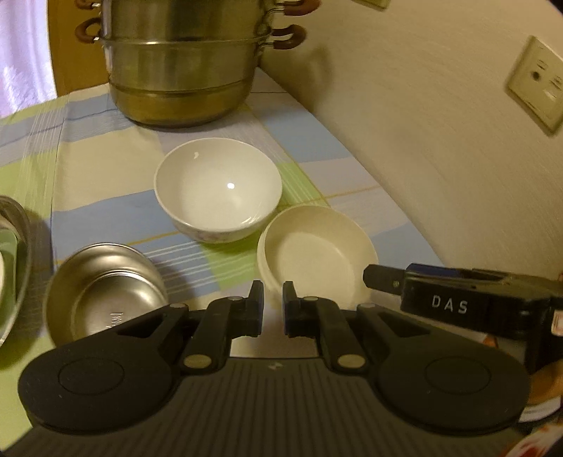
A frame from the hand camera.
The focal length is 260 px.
Q1. dist the surface at (176, 159) to the surface at (373, 142)? Measure in cm. Digits only.
A1. 31.3

Q2. Relative to the surface at (306, 283), how far back does the surface at (370, 201) sit? Measure in cm. Digits only.
A2. 10.3

Q3. what depth is the surface at (331, 341) at
Measure in cm. Digits only.
A3. 7.0

Q4. Looking at this photo, is the surface at (226, 163) or the surface at (373, 142) farther from where the picture was taken?
A4. surface at (373, 142)

Q5. What is the distance between the camera and the surface at (260, 203)? Measure in cm. Digits only.
A5. 26.5

